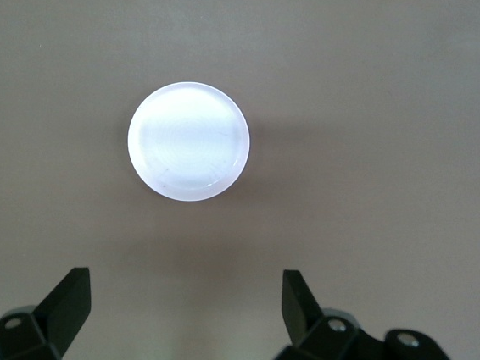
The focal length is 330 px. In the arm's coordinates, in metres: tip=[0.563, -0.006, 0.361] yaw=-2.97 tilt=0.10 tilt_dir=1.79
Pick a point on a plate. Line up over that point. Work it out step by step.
Plate: at (188, 137)
Spot straight below the gripper: (200, 147)
Error right in the picture ≈ -0.018 m
Error up in the picture ≈ 0.015 m
Picture right, in the arm's axes = (cos(yaw), sin(yaw)) = (cos(-2.97), sin(-2.97)) = (-0.985, -0.171)
Picture up, in the arm's axes = (-sin(yaw), cos(yaw)) = (0.171, -0.985)
Move = error right × picture right + error up × picture up = -0.018 × (-0.985, -0.171) + 0.015 × (0.171, -0.985) = (0.020, -0.012) m
New position = tip + move = (0.563, -0.006) + (0.020, -0.012) = (0.583, -0.018) m
Length of the move = √(0.020² + (-0.012)²) = 0.023 m
Lined up before moving (within 0.02 m)? 0.023 ≥ 0.02, so no
